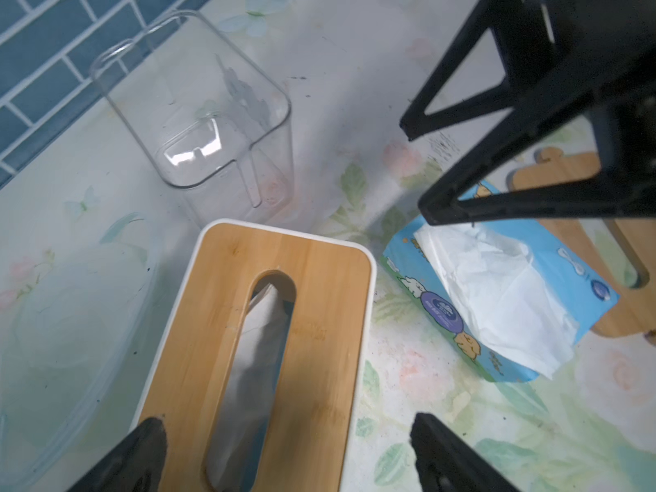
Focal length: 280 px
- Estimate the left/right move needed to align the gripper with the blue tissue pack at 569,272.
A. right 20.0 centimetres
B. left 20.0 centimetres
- A
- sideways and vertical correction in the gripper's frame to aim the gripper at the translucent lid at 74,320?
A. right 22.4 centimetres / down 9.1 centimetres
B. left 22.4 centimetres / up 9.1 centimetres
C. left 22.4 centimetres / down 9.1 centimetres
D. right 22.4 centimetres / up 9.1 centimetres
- C
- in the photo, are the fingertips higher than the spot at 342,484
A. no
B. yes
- B
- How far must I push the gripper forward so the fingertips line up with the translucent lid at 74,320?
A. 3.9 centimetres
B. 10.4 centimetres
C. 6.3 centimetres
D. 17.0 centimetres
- D
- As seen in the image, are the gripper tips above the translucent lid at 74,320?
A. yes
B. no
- B
